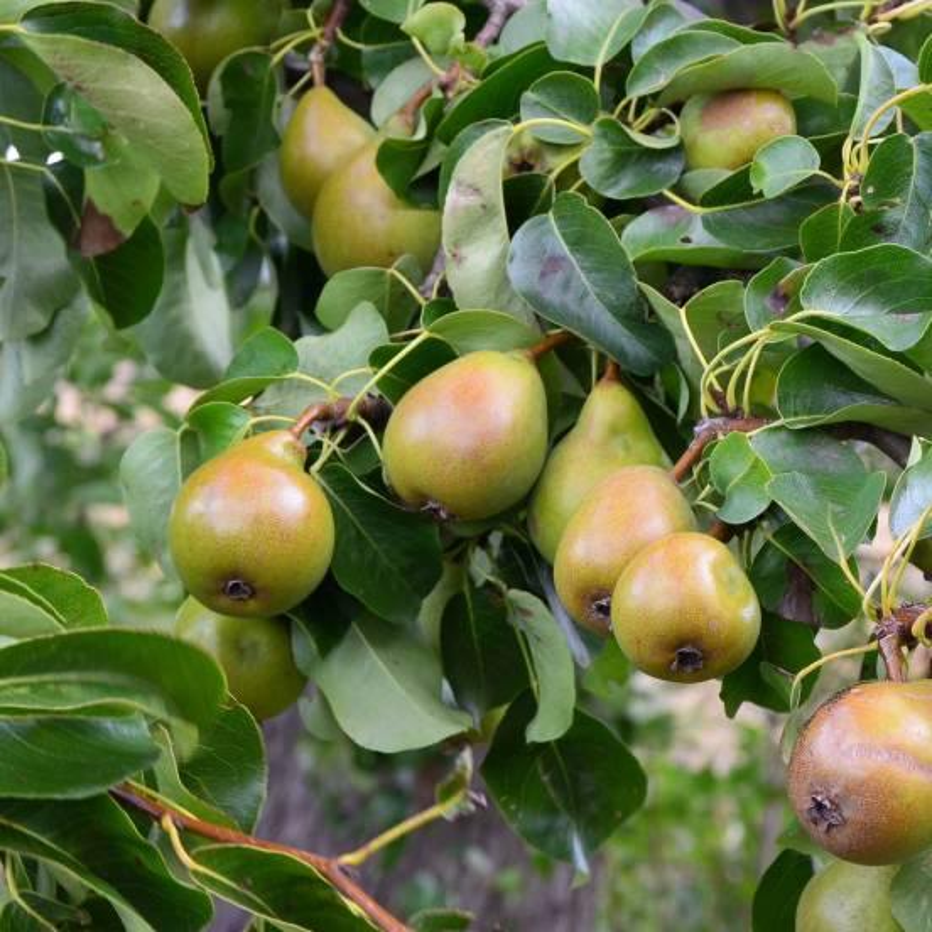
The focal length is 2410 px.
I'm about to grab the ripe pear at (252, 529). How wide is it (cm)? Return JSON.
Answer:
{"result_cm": 6.2}
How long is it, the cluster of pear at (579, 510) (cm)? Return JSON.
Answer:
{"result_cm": 16.1}
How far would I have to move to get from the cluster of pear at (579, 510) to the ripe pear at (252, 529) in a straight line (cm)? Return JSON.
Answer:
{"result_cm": 12.5}
